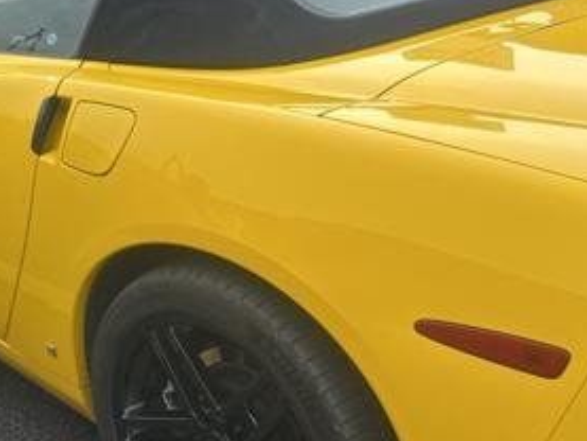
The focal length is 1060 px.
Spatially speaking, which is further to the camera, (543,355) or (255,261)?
(255,261)

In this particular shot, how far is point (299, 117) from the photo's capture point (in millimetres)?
1855

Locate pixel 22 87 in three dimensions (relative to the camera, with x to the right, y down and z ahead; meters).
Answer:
(-0.59, -0.29, 2.25)

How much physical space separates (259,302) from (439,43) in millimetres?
757

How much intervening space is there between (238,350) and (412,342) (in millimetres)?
433

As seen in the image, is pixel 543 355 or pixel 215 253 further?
pixel 215 253

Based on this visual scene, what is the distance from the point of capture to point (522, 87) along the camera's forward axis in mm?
1980

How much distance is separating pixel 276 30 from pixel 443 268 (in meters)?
0.75

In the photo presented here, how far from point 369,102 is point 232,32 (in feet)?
1.30

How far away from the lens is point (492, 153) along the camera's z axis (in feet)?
5.51

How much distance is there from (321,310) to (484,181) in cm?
34

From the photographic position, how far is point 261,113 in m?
1.89

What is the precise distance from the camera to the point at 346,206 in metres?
1.73

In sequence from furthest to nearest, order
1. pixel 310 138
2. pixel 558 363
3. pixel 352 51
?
1. pixel 352 51
2. pixel 310 138
3. pixel 558 363

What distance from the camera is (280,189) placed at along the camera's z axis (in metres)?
1.80

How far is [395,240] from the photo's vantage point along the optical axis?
1.67 meters

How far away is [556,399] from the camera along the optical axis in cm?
154

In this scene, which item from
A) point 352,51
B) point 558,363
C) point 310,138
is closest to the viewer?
point 558,363

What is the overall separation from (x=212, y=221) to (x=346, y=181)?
0.27 metres

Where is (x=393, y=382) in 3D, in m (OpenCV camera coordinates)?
(0.16, 0.26, 1.68)

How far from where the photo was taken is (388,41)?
7.38 feet

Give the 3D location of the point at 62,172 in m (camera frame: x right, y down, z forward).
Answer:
(-0.47, -0.10, 2.14)
